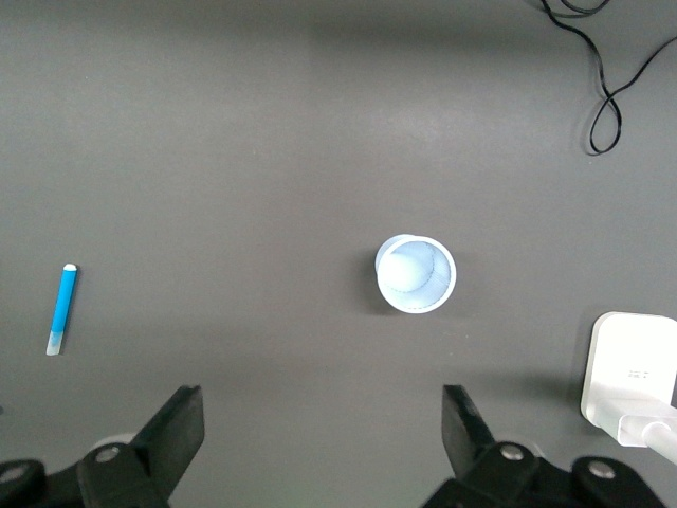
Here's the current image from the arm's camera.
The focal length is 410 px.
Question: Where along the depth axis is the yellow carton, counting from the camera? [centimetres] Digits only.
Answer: yellow carton not visible

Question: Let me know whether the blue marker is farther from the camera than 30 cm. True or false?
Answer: true

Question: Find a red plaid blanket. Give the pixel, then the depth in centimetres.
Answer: no red plaid blanket visible

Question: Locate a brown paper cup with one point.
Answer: no brown paper cup in view

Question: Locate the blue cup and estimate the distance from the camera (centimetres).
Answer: (416, 275), 56.4 cm

